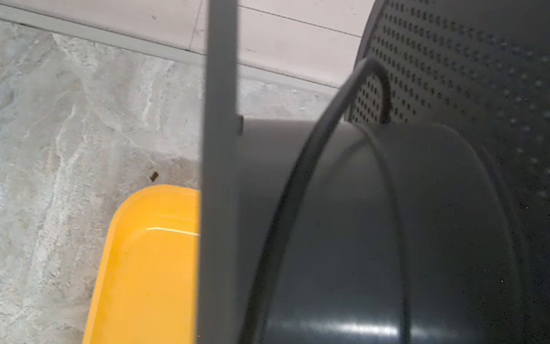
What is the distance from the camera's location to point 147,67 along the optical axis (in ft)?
1.72

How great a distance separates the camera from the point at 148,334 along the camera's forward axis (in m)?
0.41

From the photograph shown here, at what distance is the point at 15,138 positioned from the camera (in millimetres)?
434

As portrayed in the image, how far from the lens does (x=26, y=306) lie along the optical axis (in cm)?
38.2

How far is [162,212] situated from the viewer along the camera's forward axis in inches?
16.82

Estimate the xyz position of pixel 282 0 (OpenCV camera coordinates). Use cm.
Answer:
(0.4, -18.5, 51.8)

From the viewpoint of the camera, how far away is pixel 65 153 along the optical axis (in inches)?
17.60

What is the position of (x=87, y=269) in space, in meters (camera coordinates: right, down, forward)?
(-0.176, 0.084, 0.412)

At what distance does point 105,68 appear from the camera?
50.3 centimetres

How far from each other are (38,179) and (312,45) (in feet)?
1.17

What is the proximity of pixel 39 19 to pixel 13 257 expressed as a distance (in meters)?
0.27

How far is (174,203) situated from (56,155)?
0.14 metres

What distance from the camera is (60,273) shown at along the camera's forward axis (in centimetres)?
40.3

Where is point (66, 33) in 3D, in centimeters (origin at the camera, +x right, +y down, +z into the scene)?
(-25.3, -15.4, 50.4)

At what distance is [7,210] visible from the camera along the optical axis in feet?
1.33
